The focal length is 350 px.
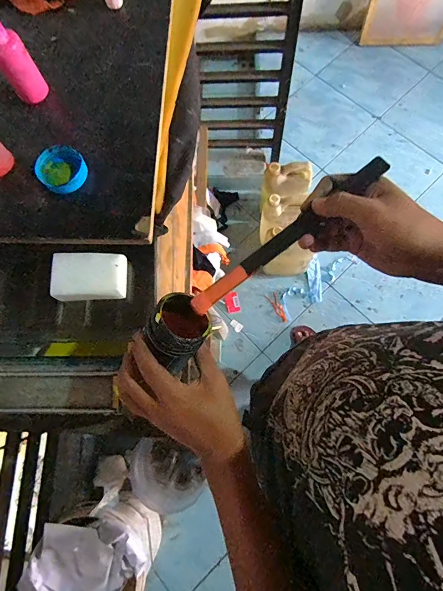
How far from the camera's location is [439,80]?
1.728 m

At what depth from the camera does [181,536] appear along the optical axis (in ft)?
4.135

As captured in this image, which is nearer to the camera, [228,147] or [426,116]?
[228,147]

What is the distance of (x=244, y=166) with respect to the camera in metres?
1.530

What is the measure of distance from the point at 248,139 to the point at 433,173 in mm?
864

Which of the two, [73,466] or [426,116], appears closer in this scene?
[73,466]

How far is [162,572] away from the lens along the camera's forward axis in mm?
1202

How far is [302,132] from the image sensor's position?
5.437ft

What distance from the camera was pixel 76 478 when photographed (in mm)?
1132

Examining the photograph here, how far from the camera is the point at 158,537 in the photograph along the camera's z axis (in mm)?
1167

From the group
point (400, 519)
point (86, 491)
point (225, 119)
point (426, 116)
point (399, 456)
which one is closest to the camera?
point (400, 519)

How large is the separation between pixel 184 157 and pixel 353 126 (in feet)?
4.672

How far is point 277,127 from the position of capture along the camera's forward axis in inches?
53.62

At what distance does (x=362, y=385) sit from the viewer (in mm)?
309

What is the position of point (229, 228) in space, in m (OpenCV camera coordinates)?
(0.033, -0.288, 1.518)

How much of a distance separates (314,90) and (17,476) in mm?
2007

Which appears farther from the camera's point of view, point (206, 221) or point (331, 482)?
point (206, 221)

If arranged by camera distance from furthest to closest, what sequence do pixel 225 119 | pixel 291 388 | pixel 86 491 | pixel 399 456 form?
pixel 225 119
pixel 86 491
pixel 291 388
pixel 399 456

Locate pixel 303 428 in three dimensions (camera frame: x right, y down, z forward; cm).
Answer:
(7.9, 12.8, 34.4)

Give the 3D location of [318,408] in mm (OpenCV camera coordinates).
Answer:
(91, 106, 334)

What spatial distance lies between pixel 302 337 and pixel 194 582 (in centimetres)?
93.5

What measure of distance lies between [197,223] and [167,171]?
595mm

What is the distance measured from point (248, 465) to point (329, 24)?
2.276m
